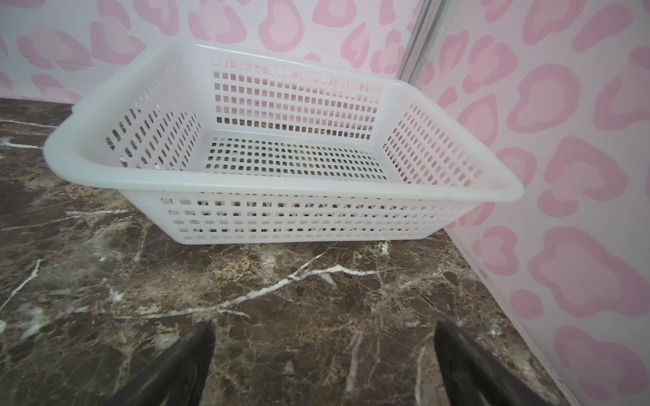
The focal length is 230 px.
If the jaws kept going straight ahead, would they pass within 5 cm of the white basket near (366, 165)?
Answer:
Nope
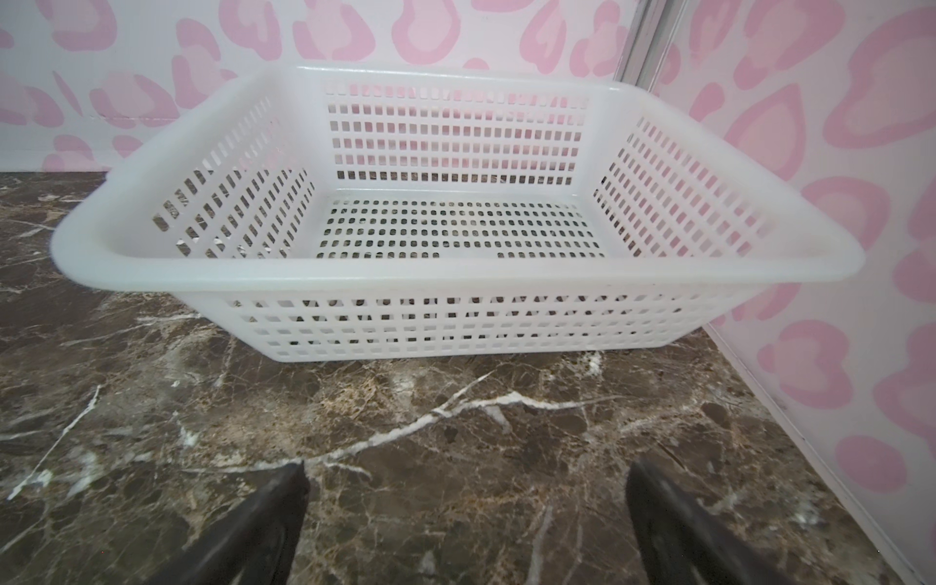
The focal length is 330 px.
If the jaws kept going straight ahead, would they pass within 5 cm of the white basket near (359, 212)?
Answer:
Nope
